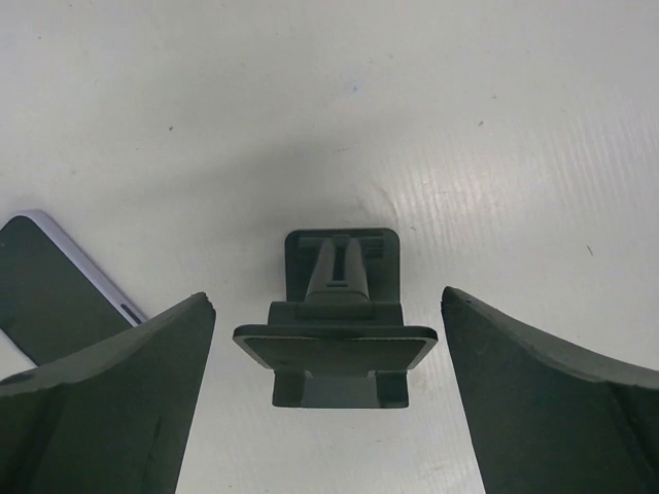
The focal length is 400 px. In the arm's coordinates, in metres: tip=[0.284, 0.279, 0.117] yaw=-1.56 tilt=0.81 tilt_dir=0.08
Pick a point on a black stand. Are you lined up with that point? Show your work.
Black stand: at (337, 345)
Spot straight below the gripper: (329, 293)
Error right in the picture ~ 0.005 m
Error up in the picture ~ -0.014 m
Picture right, in the arm's axes = (cos(yaw), sin(yaw)) = (cos(-1.56), sin(-1.56)) = (0.011, -1.000)
Picture up, in the arm's axes = (-sin(yaw), cos(yaw)) = (1.000, 0.011)
Move = error right * picture right + error up * picture up = 0.005 * (0.011, -1.000) + (-0.014) * (1.000, 0.011) = (-0.014, -0.005) m
Target = tip + move = (0.284, 0.279) + (-0.014, -0.005) = (0.270, 0.274) m
Length of the move = sqrt((-0.014)**2 + (-0.005)**2) = 0.015 m
Lined up (within 0.02 m)? 0.015 < 0.02, so yes
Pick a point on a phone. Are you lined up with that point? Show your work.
Phone: at (56, 295)
Spot straight below the gripper: (329, 293)
Error right in the picture ~ -0.180 m
Error up in the picture ~ -0.017 m
Picture right, in the arm's axes = (cos(yaw), sin(yaw)) = (cos(-1.56), sin(-1.56)) = (0.011, -1.000)
Picture up, in the arm's axes = (-sin(yaw), cos(yaw)) = (1.000, 0.011)
Move = error right * picture right + error up * picture up = -0.180 * (0.011, -1.000) + (-0.017) * (1.000, 0.011) = (-0.019, 0.180) m
Target = tip + move = (0.284, 0.279) + (-0.019, 0.180) = (0.265, 0.459) m
Length of the move = sqrt((-0.019)**2 + 0.180**2) = 0.181 m
Lined up (within 0.02 m)? 0.181 >= 0.02, so no
